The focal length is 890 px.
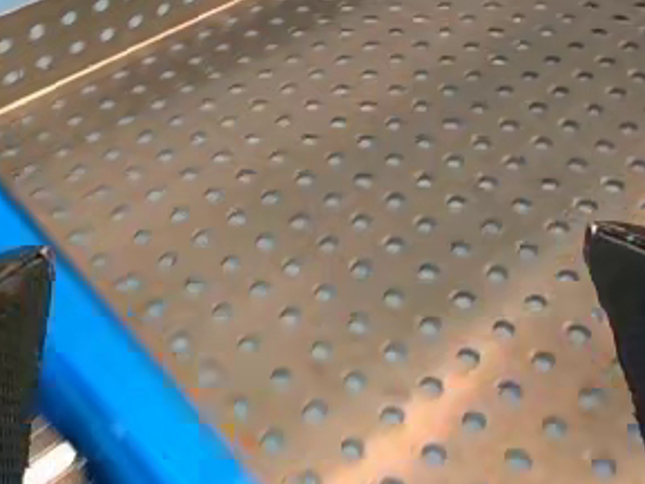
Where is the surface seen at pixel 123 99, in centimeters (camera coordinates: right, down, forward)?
(-7.4, -5.3, 32.2)

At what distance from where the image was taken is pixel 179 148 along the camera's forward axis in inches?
11.91

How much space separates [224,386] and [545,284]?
98mm

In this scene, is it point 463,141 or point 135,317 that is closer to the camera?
point 135,317

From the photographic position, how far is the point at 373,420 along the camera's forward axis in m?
0.235

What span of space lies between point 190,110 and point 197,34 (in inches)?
1.99

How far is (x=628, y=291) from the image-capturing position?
103 mm

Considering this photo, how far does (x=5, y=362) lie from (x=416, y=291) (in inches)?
7.22

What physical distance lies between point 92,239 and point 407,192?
0.335 feet

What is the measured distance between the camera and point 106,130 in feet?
1.018

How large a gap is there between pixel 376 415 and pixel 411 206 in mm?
77

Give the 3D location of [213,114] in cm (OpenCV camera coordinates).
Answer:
(-4.0, -4.6, 31.5)

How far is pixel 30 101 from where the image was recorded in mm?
329

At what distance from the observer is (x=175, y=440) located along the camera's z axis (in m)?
0.174

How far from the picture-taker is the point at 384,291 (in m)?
0.264

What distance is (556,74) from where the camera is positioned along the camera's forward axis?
13.04 inches

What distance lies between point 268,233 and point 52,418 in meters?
0.094

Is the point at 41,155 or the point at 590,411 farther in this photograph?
the point at 41,155

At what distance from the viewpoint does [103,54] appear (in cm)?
34.5

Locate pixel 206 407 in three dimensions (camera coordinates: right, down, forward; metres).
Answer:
(-0.031, 0.043, 0.235)
